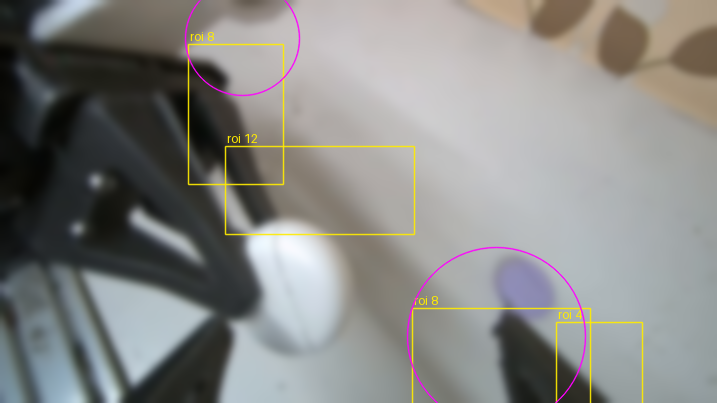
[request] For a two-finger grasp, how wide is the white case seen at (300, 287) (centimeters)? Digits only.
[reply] 3.4
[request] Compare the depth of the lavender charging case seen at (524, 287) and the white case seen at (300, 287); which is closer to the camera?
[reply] white case
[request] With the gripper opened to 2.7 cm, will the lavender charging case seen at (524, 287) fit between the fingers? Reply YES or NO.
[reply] NO
